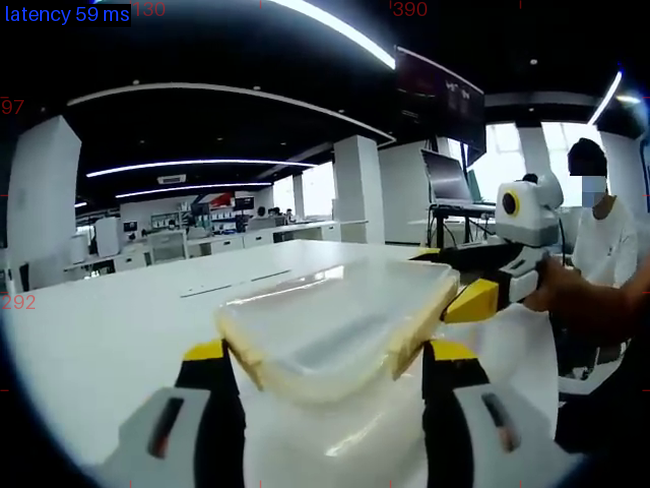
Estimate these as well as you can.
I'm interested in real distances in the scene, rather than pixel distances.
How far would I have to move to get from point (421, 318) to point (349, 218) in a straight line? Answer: Around 453.3 cm.
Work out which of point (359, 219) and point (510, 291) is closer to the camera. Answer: Point (510, 291).
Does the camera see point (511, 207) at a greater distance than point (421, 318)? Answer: Yep.
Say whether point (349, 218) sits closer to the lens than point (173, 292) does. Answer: Nope.
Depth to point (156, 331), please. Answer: Around 22.2 cm.
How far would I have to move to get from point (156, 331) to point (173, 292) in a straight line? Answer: Around 21.6 cm.
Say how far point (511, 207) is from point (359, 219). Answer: Around 430.3 cm.
